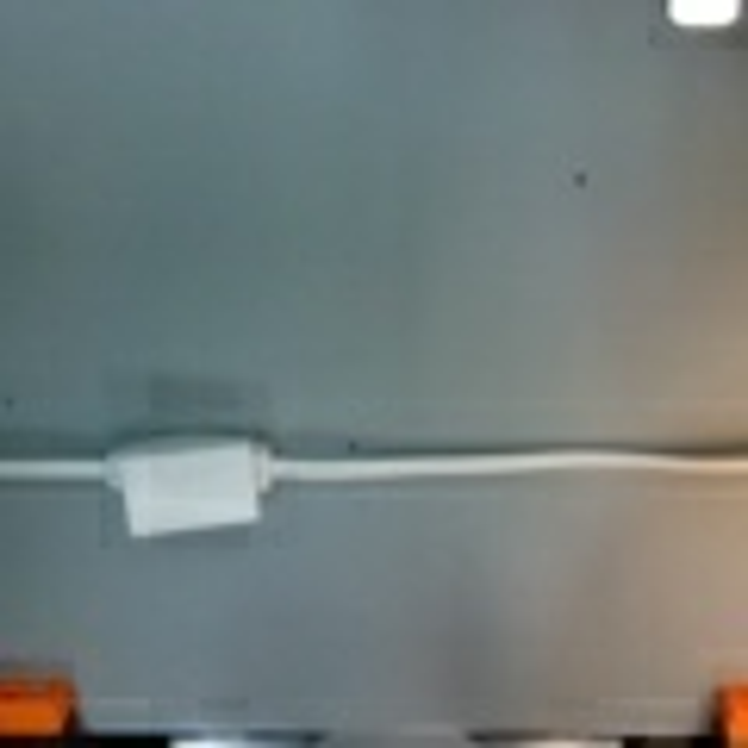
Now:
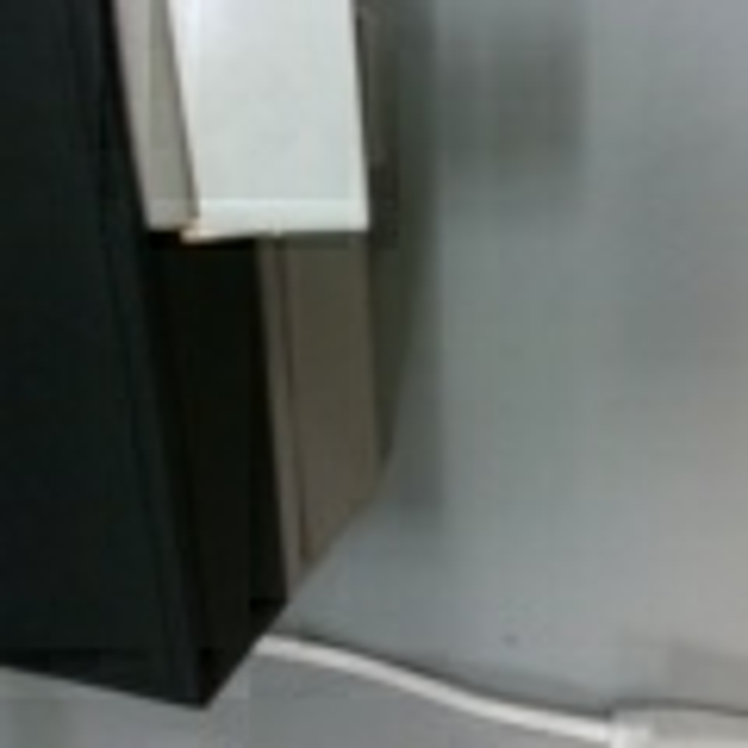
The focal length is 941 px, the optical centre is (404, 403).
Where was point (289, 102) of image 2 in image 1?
out of view
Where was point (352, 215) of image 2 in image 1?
out of view
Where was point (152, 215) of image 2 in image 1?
out of view
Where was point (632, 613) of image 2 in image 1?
[120, 360]
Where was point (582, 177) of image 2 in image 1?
out of view
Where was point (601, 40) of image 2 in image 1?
out of view
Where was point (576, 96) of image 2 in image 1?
out of view
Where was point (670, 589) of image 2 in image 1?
[148, 331]
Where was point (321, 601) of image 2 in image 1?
out of view
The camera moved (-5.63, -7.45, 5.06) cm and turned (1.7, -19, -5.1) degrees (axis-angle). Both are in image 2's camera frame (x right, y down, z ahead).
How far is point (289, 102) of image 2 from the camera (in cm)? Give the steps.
In image 1: out of view, so can't triangulate
Depth ≈ 16.1 cm
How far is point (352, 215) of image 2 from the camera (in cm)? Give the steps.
In image 1: out of view, so can't triangulate
Depth ≈ 16.5 cm
